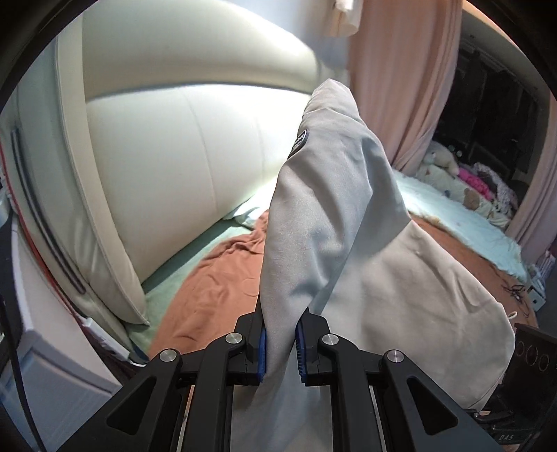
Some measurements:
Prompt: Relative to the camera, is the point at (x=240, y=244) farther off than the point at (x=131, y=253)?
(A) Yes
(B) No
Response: A

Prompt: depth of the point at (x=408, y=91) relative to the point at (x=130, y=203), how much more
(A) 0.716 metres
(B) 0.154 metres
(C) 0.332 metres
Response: A

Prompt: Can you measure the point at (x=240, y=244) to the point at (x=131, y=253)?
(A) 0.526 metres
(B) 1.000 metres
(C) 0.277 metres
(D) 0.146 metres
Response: C

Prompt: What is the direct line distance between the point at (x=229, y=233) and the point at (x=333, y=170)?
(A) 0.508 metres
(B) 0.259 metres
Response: A

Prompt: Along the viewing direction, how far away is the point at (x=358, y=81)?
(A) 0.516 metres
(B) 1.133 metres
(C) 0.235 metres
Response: B

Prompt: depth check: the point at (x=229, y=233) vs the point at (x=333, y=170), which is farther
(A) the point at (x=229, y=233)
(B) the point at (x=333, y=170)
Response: A

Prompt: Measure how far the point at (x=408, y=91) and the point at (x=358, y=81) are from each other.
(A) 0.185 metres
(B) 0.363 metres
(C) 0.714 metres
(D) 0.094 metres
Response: B

